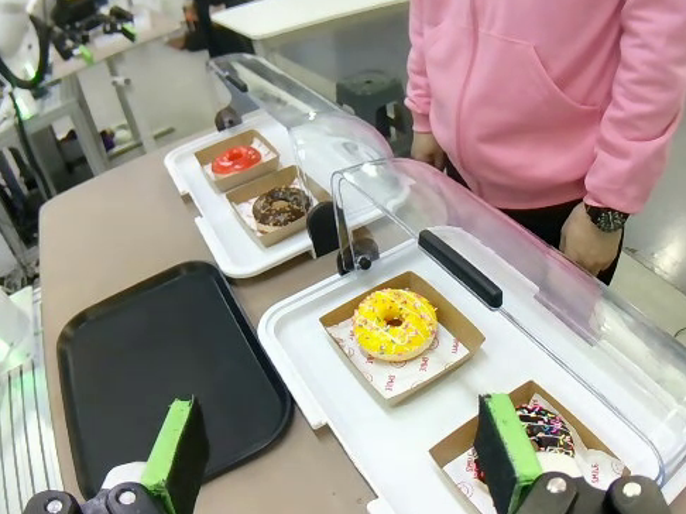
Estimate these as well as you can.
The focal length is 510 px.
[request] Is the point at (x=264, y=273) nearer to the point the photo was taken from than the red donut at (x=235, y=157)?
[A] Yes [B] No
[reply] A
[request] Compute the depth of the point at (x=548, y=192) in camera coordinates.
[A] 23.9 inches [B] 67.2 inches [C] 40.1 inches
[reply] A
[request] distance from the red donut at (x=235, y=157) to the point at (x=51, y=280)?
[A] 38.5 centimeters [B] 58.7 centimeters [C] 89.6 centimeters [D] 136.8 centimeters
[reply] A
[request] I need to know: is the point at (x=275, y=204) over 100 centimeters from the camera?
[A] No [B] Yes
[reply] A
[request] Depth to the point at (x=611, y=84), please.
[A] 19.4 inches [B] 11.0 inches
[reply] A
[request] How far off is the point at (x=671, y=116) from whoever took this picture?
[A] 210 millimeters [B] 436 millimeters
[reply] B
